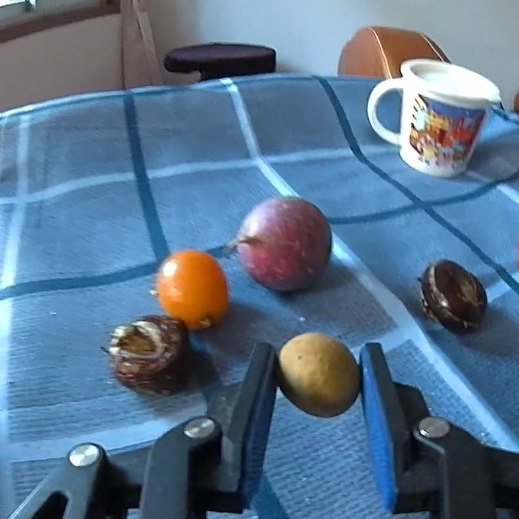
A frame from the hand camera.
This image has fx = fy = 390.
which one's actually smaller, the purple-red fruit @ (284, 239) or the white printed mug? the purple-red fruit
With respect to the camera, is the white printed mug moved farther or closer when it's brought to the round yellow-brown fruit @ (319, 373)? closer
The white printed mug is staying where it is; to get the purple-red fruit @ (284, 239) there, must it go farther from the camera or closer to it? farther
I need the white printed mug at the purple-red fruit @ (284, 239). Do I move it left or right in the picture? left
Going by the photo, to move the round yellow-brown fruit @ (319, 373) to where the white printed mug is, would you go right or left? right
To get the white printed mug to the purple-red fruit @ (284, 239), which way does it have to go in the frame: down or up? down
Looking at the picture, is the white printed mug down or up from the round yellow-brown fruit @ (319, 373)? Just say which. up
